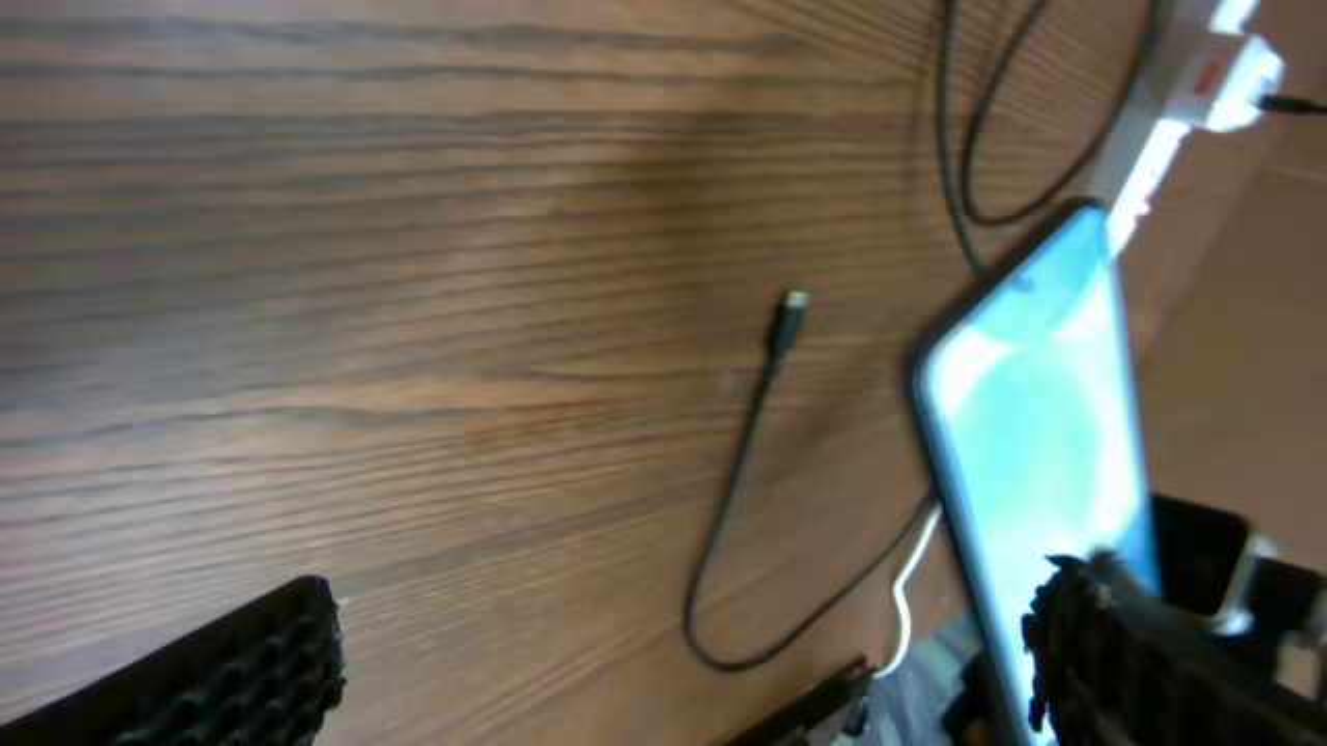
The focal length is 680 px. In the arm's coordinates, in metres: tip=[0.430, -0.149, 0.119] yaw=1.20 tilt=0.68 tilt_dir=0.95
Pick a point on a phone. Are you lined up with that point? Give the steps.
Phone: pixel (1021, 369)
Spot straight below the gripper: (364, 279)
Offset right in the image ~ 0.105 m
Offset up in the image ~ -0.003 m
Image right, in the arm's axes = (cos(yaw), sin(yaw)) = (cos(1.20), sin(1.20)) = (0.362, 0.932)
Image up, in the arm's axes = (-sin(yaw), cos(yaw)) = (-0.932, 0.362)
Move = offset right * image right + offset up * image up = 0.105 * (0.362, 0.932) + (-0.003) * (-0.932, 0.362) = (0.041, 0.097) m
Goal = tip + move = (0.430, -0.149) + (0.041, 0.097) = (0.471, -0.052) m
Distance to move = sqrt(0.041**2 + 0.097**2) = 0.105 m
Lined up (within 0.02 m)? 0.105 >= 0.02, so no
